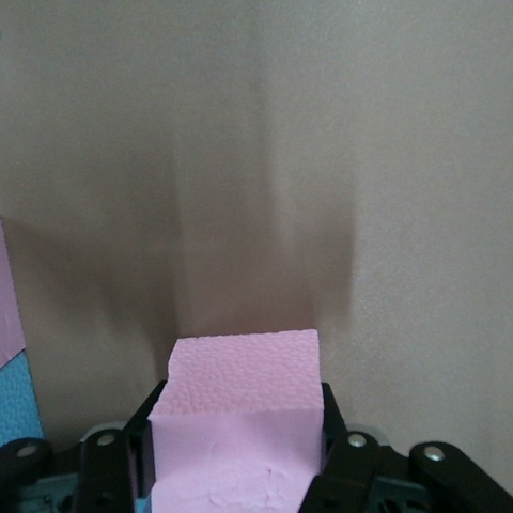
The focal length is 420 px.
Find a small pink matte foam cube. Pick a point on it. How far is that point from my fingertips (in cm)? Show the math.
Where the fingertips would meet: at (243, 417), depth ≈ 16.4 cm
Small pink matte foam cube: at (236, 417), depth ≈ 12.3 cm
Ahead = object depth − fingertip depth = 12.3 − 16.4 = -4.1 cm
Right of the fingertips ≈ 0.1 cm
Down from the fingertips ≈ -1.6 cm
Total distance = √(ahead² + right² + down²) = √((-4.1)² + 0.1² + (-1.6)²) = 4.4 cm
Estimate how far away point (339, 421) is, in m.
0.129
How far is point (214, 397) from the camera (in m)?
0.130
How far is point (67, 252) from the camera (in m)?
0.170
